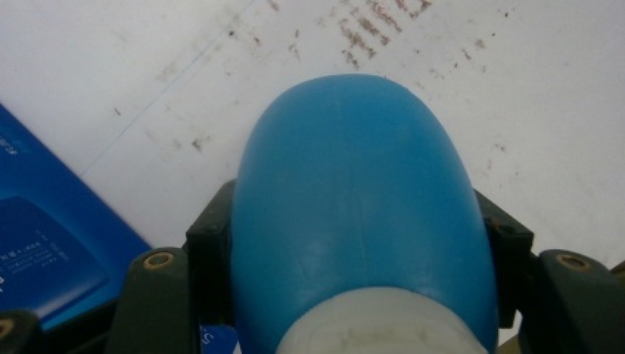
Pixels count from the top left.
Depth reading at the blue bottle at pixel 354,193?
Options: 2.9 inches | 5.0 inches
2.9 inches
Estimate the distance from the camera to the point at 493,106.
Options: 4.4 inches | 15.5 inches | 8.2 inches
8.2 inches
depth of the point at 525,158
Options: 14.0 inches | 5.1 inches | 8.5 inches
8.5 inches
